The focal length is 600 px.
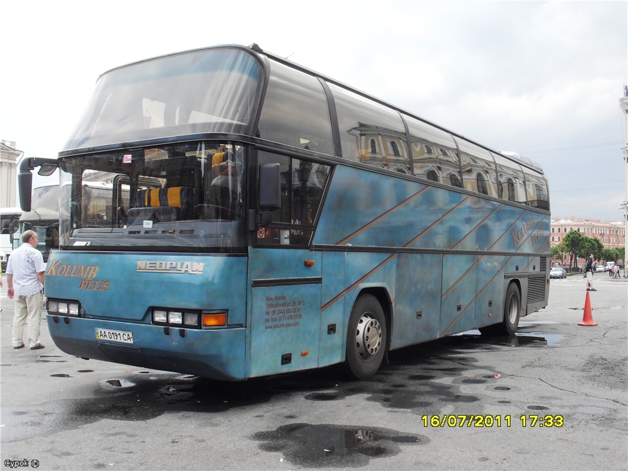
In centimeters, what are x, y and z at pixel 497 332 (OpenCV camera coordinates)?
(402, 213, 1311)

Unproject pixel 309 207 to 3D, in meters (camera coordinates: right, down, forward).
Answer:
(-0.05, -0.31, 6.62)

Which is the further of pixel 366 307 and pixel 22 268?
pixel 22 268

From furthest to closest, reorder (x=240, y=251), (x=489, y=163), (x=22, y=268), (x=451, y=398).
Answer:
(x=489, y=163)
(x=22, y=268)
(x=451, y=398)
(x=240, y=251)

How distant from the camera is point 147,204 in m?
6.01

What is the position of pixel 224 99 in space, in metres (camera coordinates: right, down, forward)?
(-0.88, -1.33, 5.89)

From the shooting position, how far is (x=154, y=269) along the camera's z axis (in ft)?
18.8

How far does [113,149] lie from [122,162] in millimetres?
200

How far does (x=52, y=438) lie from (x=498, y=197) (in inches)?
382

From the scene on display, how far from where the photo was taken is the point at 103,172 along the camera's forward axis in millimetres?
6324

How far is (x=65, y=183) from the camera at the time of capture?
21.9 feet

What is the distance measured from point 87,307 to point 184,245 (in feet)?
4.57

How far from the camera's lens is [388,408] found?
6156mm

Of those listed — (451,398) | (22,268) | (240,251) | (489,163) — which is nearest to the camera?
(240,251)

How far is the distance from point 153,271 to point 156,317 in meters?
0.44

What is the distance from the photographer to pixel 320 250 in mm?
6766

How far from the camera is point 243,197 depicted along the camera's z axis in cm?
571

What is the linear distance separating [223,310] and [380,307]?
119 inches

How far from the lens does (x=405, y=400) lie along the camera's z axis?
654cm

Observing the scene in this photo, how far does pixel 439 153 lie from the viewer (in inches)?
389

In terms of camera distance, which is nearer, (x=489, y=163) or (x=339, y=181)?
(x=339, y=181)

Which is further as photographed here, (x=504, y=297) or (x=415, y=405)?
(x=504, y=297)

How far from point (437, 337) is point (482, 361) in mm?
784
